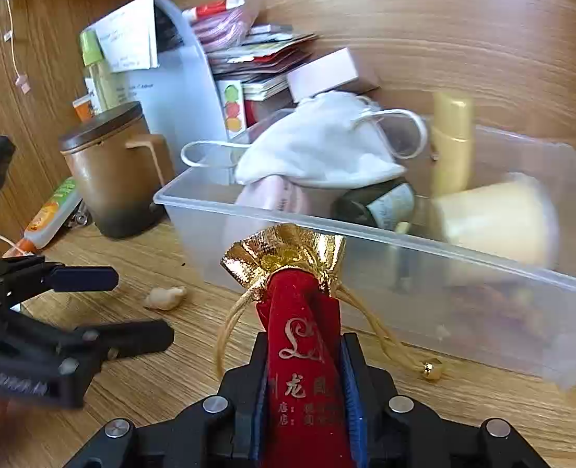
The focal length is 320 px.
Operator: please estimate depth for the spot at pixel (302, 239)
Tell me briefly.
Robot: The spot at pixel (302, 239) sits about 11.9 centimeters away.
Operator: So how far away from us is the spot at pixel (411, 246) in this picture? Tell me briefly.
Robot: Roughly 11.5 centimeters.
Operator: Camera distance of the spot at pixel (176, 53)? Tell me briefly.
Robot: 26.6 centimeters or so.
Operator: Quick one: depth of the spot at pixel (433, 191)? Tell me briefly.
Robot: About 20.5 centimeters.
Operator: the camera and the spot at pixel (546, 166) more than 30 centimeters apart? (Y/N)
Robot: N
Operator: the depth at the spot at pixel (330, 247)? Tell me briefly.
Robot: It's 11.8 centimeters away.
